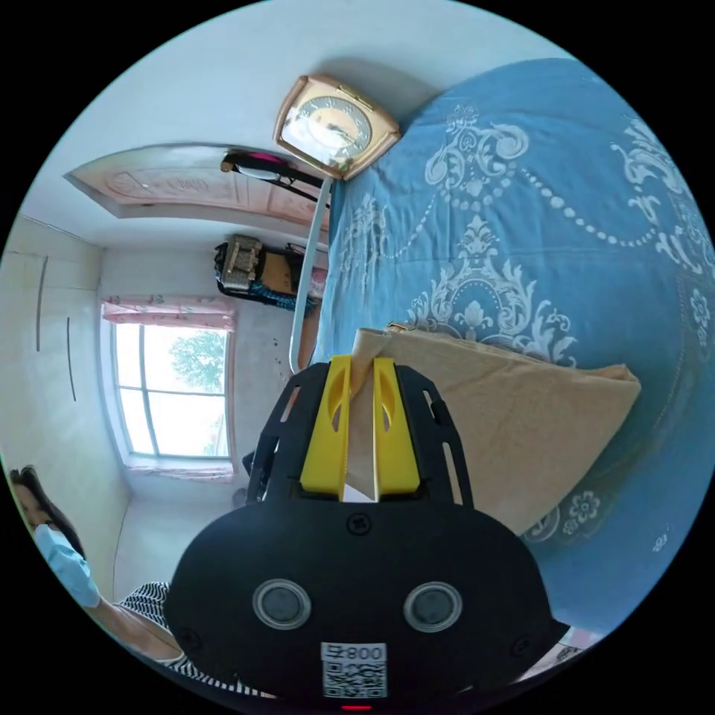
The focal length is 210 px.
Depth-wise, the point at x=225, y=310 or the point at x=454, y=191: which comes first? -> the point at x=454, y=191
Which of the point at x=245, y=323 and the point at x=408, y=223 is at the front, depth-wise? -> the point at x=408, y=223
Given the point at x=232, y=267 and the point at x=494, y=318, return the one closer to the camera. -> the point at x=494, y=318
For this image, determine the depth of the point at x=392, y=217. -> 23.2 in
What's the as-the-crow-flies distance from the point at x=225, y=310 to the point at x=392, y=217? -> 135.0 in
